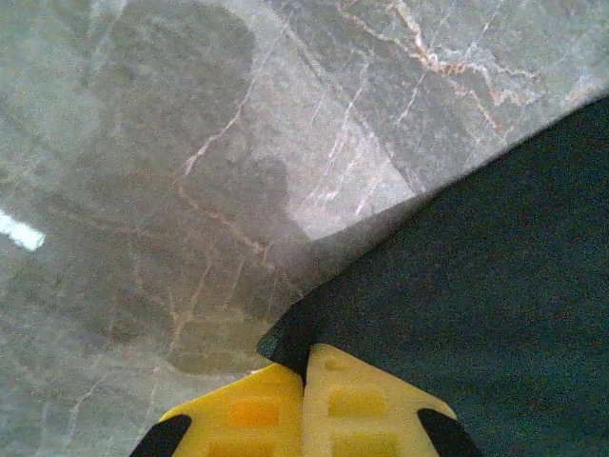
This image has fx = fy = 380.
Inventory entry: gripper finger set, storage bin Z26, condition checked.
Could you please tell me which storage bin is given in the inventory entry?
The storage bin given in the entry is Z26.
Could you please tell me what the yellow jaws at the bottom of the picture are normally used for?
They are normally used for gripping and holding objects.
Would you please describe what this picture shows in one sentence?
Yellow gripper fingers are at the edge of a piece of dark fabric lying on a grey, marble-like surface with pale and brownish veins.
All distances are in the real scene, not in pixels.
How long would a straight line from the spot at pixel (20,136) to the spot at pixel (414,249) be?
A straight line from the spot at pixel (20,136) to the spot at pixel (414,249) would be 0.086 m long.
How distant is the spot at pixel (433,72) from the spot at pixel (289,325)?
The distance from the spot at pixel (289,325) to the spot at pixel (433,72) is 0.067 m.
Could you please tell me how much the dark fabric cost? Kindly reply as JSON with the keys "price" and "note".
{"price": null, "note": "The price cannot be determined from the photo."}
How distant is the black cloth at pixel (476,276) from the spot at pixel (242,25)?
The straight-line distance between the spot at pixel (242,25) and the black cloth at pixel (476,276) is 0.085 m.
